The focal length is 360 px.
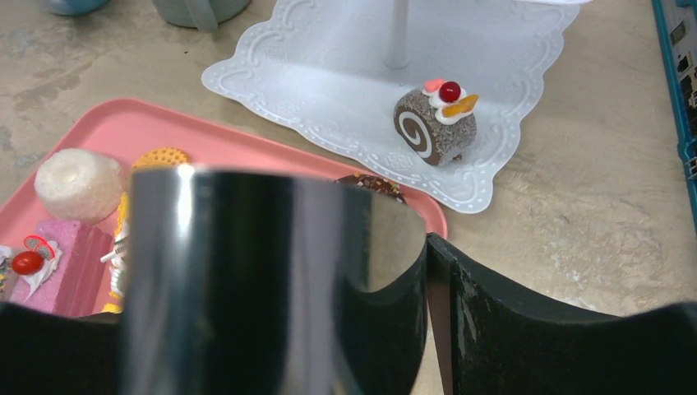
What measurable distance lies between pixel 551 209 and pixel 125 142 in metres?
0.338

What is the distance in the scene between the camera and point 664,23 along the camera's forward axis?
1.056ft

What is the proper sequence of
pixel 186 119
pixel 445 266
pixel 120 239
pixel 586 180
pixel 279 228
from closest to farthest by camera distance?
pixel 279 228
pixel 445 266
pixel 120 239
pixel 586 180
pixel 186 119

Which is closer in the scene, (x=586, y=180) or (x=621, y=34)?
(x=586, y=180)

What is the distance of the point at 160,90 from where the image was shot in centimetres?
31.7

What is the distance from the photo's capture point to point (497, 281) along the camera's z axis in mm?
93

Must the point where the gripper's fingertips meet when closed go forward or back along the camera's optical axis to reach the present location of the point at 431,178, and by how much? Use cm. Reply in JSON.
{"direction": "forward", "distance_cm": 11.0}

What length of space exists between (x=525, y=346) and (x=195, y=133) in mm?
294

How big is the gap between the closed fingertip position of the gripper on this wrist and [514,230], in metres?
0.154

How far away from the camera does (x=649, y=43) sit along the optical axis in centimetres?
32.3

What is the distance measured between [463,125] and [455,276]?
0.162m

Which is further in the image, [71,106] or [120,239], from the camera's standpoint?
[71,106]

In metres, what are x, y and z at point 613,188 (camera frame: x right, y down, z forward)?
(0.192, -0.012, 0.263)

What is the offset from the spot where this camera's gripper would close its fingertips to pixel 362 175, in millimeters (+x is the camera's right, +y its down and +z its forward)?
(6, -34, 96)

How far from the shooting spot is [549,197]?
10.29 inches

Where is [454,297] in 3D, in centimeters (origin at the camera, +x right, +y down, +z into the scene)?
(2.9, 2.7, 10.3)

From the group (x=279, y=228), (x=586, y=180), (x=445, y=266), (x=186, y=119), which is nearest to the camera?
(x=279, y=228)

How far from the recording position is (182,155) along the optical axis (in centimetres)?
27.1

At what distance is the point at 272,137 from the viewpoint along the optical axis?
0.292m

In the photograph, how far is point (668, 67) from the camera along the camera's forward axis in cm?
30.4

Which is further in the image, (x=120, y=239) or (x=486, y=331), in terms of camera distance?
(x=120, y=239)

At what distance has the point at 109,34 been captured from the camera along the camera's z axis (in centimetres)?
35.0

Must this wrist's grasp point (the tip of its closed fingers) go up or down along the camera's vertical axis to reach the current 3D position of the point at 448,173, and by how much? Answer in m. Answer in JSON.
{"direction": "up", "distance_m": 0.038}

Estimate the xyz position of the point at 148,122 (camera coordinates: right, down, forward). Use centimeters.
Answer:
(-17.5, -6.9, 30.0)

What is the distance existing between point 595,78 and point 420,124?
0.183 m

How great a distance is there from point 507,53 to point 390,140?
0.140 meters

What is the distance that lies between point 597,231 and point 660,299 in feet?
0.177
